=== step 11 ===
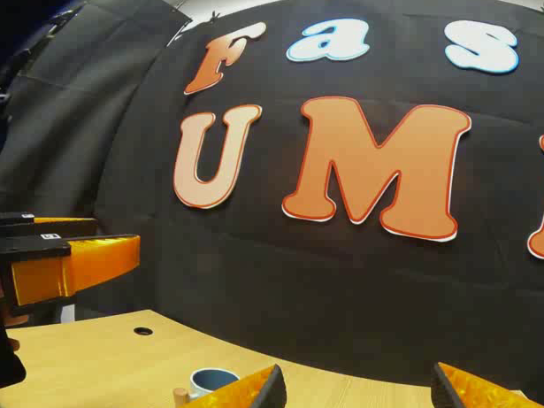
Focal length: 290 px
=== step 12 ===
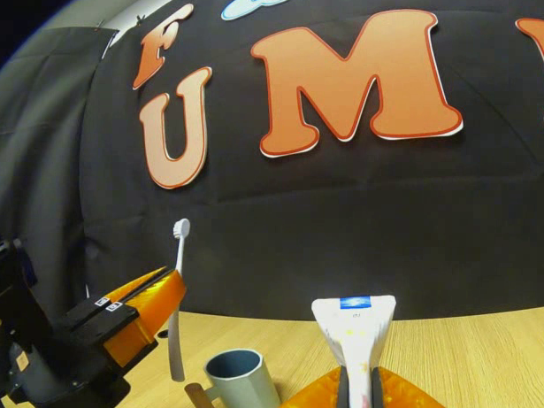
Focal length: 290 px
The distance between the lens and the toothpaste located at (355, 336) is 12 cm.
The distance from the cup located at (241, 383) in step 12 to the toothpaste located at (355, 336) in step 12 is 18 cm.
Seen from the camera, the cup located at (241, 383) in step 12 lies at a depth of 23 cm.
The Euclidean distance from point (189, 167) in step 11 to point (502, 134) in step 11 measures 76 cm.
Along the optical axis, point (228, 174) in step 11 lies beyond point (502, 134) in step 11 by 30 cm.
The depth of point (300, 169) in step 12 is 50 cm.
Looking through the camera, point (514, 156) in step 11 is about 38 cm away.
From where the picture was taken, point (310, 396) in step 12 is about 9 cm away.
